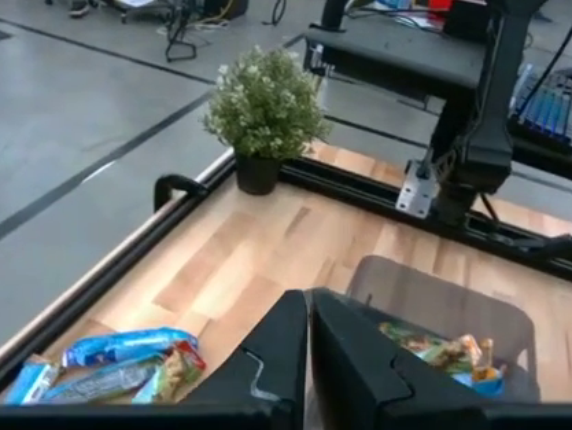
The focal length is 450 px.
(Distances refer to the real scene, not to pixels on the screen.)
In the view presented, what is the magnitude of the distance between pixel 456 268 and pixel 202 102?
8.338ft

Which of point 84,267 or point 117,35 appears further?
point 117,35

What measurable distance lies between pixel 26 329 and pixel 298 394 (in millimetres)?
493

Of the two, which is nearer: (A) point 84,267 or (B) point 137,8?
(A) point 84,267

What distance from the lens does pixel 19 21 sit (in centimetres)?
362.2

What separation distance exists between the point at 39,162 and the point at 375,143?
6.165 feet

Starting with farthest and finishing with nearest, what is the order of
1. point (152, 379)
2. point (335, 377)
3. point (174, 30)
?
1. point (174, 30)
2. point (152, 379)
3. point (335, 377)

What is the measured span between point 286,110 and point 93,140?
2.072 meters

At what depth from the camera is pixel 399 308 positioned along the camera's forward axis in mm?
569

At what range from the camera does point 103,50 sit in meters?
3.394

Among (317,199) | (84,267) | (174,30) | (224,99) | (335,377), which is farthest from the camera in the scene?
(174,30)

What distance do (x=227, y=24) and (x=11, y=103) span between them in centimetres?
224.5

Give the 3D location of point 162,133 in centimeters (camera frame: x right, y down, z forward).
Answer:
(-70.9, -46.2, 253.9)

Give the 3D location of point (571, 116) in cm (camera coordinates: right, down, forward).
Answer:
(62.0, -21.4, 99.6)

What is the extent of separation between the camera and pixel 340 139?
2760mm

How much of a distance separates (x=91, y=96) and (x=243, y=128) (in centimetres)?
253.8

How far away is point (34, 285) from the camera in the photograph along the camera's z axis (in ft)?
5.123

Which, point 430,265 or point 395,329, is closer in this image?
point 395,329

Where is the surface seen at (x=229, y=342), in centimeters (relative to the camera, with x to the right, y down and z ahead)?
(-6.4, 14.5, 49.6)

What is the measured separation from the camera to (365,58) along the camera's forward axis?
1048mm

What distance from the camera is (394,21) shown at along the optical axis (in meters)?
1.234

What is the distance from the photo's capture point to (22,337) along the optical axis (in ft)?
1.461

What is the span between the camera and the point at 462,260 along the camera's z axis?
68.3 cm
